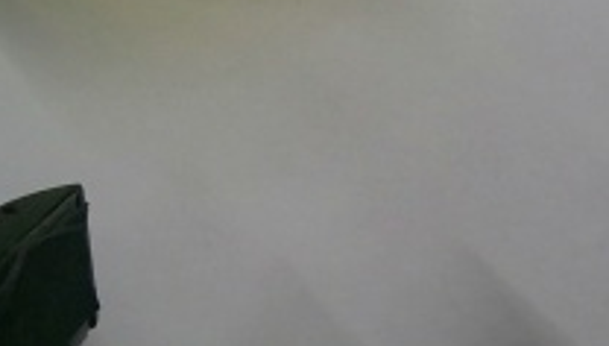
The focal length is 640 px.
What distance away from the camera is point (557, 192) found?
0.139 metres

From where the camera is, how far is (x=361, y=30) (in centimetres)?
16.3

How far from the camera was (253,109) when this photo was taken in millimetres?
152

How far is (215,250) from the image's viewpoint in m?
0.135

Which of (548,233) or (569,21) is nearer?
(548,233)

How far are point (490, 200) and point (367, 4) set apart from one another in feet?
0.207

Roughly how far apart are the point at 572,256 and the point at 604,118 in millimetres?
37

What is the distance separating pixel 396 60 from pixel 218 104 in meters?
0.045

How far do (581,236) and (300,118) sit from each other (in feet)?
0.221

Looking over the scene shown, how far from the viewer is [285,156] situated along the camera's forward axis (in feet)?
0.478

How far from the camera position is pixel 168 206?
140 millimetres

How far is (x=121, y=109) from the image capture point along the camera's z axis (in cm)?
15.3

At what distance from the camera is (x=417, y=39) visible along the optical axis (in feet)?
0.529

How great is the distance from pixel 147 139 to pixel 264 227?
3.6 centimetres

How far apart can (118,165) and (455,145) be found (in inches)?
3.03

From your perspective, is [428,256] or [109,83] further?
[109,83]

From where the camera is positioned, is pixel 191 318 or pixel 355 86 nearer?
pixel 191 318

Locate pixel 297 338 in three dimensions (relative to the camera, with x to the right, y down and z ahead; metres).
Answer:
(-0.001, 0.032, 0.125)

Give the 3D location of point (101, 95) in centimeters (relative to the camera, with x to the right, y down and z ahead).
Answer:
(-4.9, -1.9, 15.5)

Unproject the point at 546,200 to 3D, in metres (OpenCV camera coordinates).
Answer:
(0.053, 0.006, 0.138)

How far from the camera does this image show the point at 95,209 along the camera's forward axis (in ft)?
0.462
